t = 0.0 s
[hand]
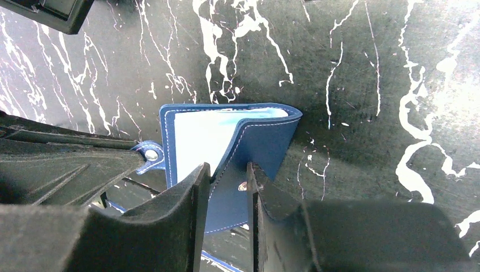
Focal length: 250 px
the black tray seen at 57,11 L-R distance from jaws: 5.1 inches to the left
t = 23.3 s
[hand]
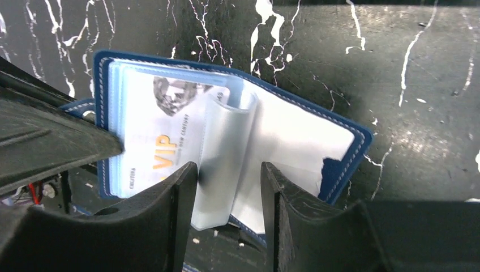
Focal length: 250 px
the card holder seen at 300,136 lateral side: right
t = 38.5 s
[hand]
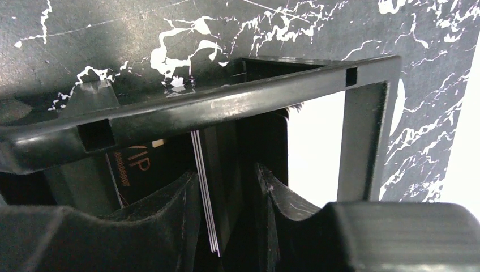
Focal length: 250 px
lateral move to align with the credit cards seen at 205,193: 0.5 inches to the left
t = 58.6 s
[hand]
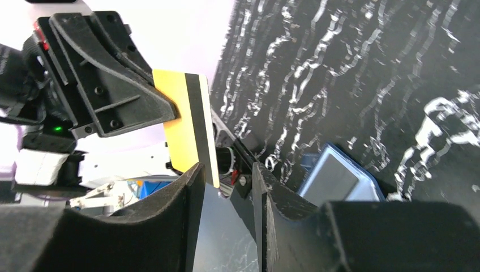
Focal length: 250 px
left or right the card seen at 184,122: left
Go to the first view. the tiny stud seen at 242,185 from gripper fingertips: 0.8 inches
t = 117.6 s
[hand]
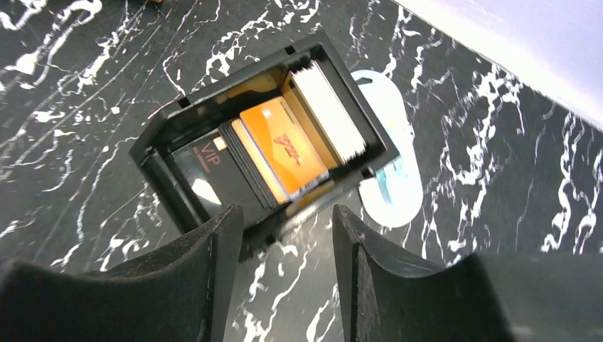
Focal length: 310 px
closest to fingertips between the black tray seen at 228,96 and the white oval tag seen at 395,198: the black tray
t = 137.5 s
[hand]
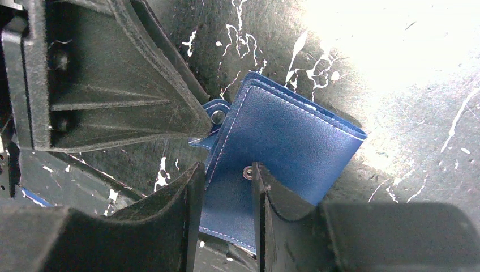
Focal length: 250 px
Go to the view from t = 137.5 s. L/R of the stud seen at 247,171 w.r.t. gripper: right
